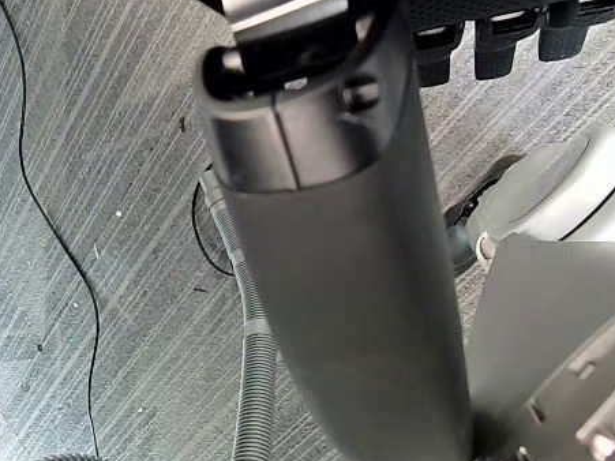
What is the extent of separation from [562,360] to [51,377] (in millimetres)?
991

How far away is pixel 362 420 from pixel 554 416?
1.44 inches

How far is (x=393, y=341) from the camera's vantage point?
0.061 meters

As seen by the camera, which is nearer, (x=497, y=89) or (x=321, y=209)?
(x=321, y=209)

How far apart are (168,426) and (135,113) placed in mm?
583

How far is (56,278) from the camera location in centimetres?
82.0

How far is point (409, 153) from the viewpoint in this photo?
0.050 meters

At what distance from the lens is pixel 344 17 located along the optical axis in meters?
0.049

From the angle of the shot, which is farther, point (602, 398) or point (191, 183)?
point (191, 183)

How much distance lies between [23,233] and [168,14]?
1.685 feet

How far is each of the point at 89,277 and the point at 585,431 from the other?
0.870 meters

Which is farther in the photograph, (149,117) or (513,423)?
(149,117)

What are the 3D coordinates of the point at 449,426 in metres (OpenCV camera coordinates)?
(0.025, 0.034, 0.074)

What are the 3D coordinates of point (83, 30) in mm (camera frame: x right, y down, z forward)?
(-411, -368, 746)

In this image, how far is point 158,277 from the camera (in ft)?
2.522

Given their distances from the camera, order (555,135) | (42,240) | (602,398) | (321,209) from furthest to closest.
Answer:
(42,240) → (555,135) → (602,398) → (321,209)

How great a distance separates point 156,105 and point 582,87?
0.674 meters

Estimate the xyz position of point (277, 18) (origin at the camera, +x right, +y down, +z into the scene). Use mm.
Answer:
(-4, -26, 50)

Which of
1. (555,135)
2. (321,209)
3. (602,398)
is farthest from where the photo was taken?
(555,135)

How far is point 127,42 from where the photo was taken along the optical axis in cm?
72.9

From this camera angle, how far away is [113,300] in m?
0.796

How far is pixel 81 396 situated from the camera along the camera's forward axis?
2.753 feet

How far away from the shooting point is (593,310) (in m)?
0.085
